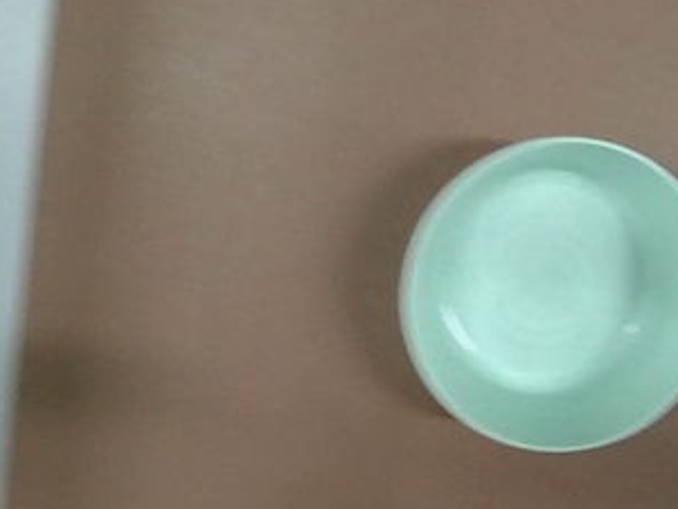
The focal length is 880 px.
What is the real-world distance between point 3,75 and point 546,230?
8.10 inches

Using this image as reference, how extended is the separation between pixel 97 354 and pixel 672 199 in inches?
9.51

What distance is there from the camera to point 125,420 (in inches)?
14.90

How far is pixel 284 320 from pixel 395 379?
0.171ft

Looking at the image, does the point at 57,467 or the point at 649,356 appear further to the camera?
the point at 57,467

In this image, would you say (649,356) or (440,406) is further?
(440,406)

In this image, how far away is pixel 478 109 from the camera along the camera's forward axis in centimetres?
35.5

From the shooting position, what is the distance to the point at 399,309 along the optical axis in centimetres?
36.6

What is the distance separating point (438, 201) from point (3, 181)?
0.161 metres

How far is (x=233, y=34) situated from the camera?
14.14 inches

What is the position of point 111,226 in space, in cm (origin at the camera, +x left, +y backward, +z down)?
(8.9, -37.1, -1.0)

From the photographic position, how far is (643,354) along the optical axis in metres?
0.348

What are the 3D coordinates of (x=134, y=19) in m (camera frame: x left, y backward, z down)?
(0.076, -0.361, -0.089)

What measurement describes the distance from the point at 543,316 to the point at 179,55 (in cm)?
17.8

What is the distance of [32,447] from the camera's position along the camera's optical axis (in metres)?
0.383

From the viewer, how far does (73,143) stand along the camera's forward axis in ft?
1.209

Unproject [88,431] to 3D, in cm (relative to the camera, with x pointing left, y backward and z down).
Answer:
(10.3, -38.0, 7.5)

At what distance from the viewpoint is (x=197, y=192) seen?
36.7 cm

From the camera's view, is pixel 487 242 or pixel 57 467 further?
pixel 57 467

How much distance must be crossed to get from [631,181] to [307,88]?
13.4 centimetres

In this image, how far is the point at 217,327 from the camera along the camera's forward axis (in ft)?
1.220
